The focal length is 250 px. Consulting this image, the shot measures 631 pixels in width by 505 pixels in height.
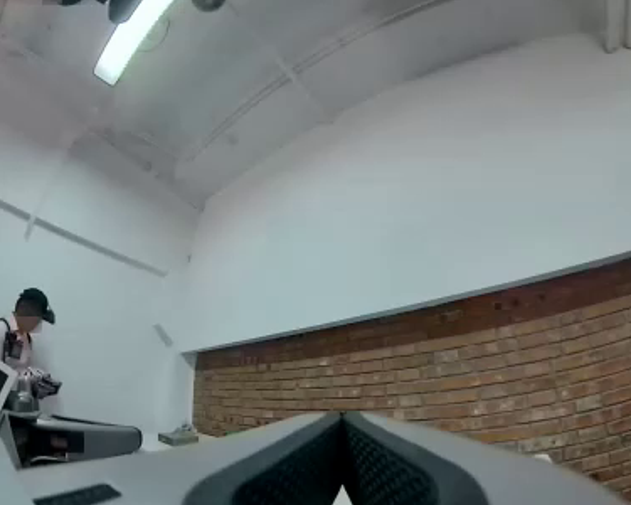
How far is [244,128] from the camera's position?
2193 millimetres

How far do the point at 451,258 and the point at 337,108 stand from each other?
1610 millimetres

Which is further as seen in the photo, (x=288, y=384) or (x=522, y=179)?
(x=288, y=384)

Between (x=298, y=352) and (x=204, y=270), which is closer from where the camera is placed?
(x=298, y=352)

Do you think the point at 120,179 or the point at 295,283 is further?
the point at 120,179

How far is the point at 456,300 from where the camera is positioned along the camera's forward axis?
1.015 meters

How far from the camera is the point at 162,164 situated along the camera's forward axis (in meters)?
2.474

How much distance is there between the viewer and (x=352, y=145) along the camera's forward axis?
1.722 m

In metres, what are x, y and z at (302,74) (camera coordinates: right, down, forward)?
(-0.126, -1.338, 1.768)

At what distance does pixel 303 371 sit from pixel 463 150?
1.486 m

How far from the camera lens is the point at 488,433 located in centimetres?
68.7

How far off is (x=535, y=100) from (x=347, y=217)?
50.78 inches

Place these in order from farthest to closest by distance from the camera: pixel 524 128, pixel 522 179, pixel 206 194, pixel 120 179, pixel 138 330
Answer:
1. pixel 206 194
2. pixel 120 179
3. pixel 138 330
4. pixel 524 128
5. pixel 522 179

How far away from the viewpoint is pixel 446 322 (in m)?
0.999

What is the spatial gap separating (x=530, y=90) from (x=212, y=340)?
2631mm

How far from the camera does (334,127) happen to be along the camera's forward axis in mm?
1963

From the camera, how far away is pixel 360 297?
116.7 centimetres

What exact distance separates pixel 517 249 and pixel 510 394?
1.895 feet

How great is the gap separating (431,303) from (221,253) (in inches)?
69.63

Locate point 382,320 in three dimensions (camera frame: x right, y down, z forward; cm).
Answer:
(33.2, 33.5, 119.3)

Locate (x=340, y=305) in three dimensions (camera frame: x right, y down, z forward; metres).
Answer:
(0.122, 0.258, 1.215)

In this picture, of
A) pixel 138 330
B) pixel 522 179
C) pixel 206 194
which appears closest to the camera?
pixel 522 179

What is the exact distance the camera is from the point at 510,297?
873mm
